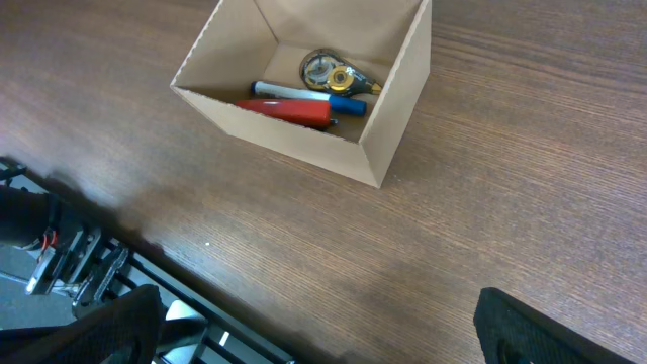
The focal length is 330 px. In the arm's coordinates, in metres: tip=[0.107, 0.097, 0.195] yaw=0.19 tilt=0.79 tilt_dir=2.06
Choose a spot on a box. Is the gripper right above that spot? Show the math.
Box: pixel (261, 33)
Spot straight below the gripper: (387, 293)
Error right in the image ~ -0.122 m
Error up in the image ~ 0.275 m
Image right, in the arm's axes = (cos(yaw), sin(yaw)) = (cos(0.19), sin(0.19)) = (0.982, 0.189)
Image up, in the arm's axes = (-sin(yaw), cos(yaw)) = (-0.189, 0.982)
Move = error right * image right + error up * image up = -0.122 * (0.982, 0.189) + 0.275 * (-0.189, 0.982) = (-0.172, 0.247) m
Target = tip + move = (0.107, 0.097) + (-0.172, 0.247) = (-0.065, 0.344) m
Distance to move = sqrt((-0.172)**2 + 0.247**2) = 0.301 m
Lined up (within 0.02 m)? 0.301 >= 0.02, so no
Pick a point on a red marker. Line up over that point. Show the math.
Red marker: pixel (306, 112)
Spot straight below the gripper: (387, 293)
Error right in the image ~ -0.066 m
Error up in the image ~ 0.169 m
Image right, in the arm's axes = (cos(yaw), sin(yaw)) = (cos(0.19), sin(0.19)) = (0.982, 0.189)
Image up, in the arm's axes = (-sin(yaw), cos(yaw)) = (-0.189, 0.982)
Move = error right * image right + error up * image up = -0.066 * (0.982, 0.189) + 0.169 * (-0.189, 0.982) = (-0.097, 0.153) m
Target = tip + move = (0.107, 0.097) + (-0.097, 0.153) = (0.010, 0.250) m
Distance to move = sqrt((-0.097)**2 + 0.153**2) = 0.181 m
Lined up before the move (within 0.02 m)? 0.181 >= 0.02, so no
